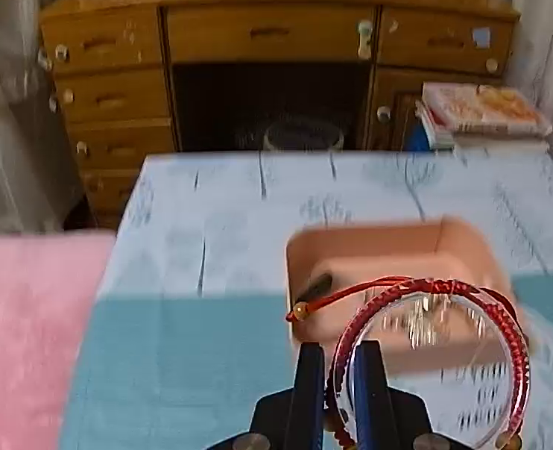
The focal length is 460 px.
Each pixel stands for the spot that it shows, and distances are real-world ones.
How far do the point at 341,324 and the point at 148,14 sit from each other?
902 mm

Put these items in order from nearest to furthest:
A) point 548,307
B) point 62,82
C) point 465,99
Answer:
point 548,307 → point 465,99 → point 62,82

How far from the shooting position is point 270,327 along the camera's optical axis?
14.72 inches

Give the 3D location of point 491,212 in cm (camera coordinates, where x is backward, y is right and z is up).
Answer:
(-47.0, 23.8, 1.5)

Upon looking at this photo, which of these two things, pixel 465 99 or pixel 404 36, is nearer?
pixel 465 99

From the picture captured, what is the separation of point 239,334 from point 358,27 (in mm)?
839

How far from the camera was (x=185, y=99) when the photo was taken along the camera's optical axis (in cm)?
119.2

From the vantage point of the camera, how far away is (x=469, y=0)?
3.147 feet

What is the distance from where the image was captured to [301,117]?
1.466m

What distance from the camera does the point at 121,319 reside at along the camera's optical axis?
1.261ft

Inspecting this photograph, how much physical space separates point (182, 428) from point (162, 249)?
189mm

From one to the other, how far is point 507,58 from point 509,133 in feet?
1.016

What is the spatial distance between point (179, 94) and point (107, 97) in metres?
0.194

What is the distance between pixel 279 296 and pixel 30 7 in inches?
44.17

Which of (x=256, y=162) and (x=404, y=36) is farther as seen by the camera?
(x=404, y=36)

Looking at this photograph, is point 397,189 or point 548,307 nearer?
point 548,307

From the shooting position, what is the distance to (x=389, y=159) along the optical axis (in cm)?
54.5

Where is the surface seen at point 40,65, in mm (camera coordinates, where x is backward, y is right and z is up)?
(-1097, -663, 440)

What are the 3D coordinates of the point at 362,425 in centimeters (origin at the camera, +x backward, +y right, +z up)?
(-8.6, 1.7, -4.1)

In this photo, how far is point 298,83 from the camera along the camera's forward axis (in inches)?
55.14

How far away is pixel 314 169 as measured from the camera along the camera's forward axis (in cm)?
53.1

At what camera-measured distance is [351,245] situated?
408 mm

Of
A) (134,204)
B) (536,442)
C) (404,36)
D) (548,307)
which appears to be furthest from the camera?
(404,36)
